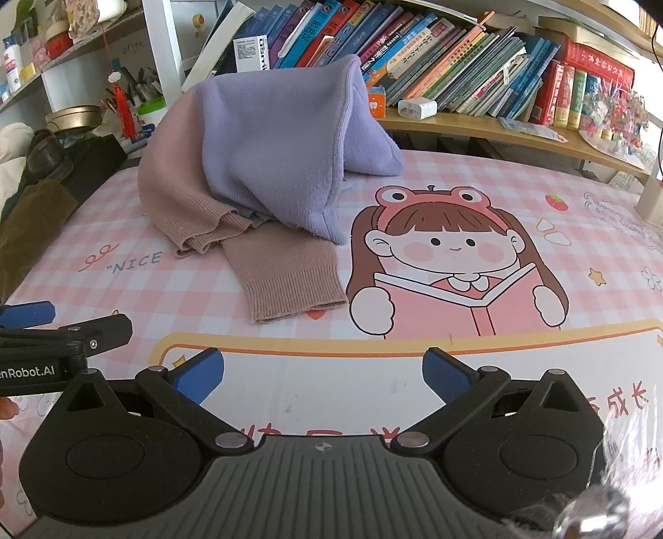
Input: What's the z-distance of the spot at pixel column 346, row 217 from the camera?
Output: 31.0 centimeters, roughly.
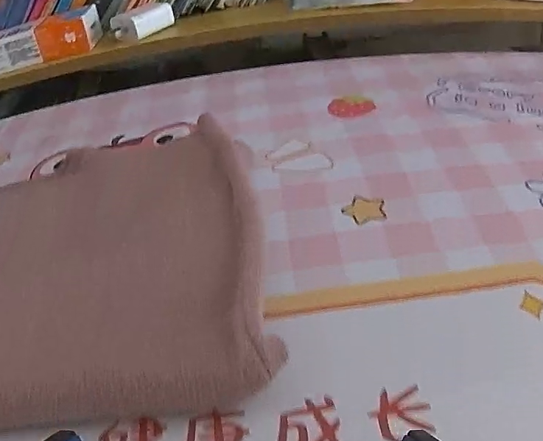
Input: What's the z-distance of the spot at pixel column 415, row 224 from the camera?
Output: 29.6 centimeters, roughly.
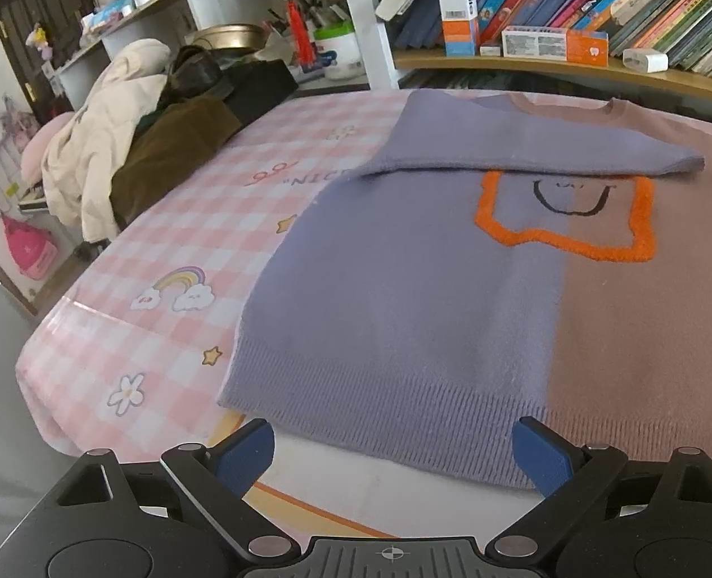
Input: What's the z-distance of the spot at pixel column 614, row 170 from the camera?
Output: 28.6 centimeters, roughly.
